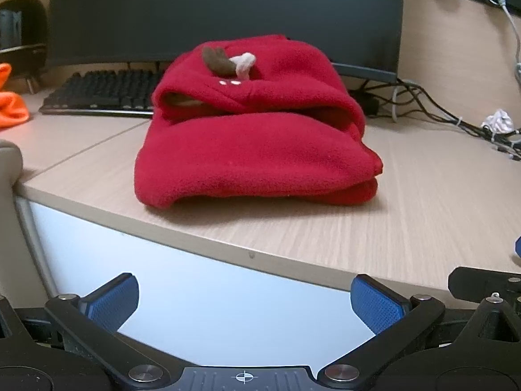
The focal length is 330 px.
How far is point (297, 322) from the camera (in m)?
0.221
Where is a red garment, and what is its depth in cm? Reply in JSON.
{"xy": [256, 133], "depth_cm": 26.0}
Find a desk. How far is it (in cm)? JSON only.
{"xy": [443, 213], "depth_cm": 28.4}
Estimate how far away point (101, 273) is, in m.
0.270
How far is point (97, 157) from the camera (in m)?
0.347
